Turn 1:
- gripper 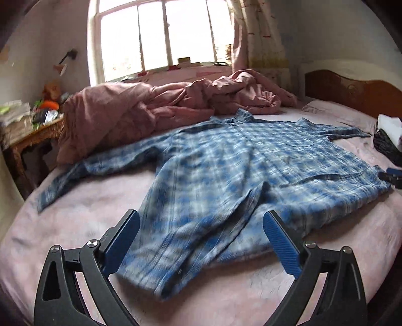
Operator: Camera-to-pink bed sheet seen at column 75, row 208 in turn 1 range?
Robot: It's about 9.6 in away.
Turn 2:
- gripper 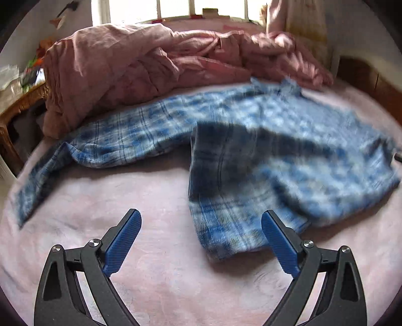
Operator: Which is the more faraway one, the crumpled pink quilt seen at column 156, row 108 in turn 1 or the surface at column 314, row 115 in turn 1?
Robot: I think the surface at column 314, row 115 in turn 1.
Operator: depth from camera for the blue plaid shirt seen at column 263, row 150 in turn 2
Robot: 7.0 in from the camera.
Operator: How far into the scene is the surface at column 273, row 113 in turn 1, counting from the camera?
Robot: Maybe 31.7 in.
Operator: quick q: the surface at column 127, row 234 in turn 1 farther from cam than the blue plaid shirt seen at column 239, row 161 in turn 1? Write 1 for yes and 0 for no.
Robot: 0
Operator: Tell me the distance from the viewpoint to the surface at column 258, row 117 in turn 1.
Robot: I'd say 29.2 in.
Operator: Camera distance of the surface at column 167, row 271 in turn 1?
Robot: That's 4.8 in.
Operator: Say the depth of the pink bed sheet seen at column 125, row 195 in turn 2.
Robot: Depth: 7.0 in.
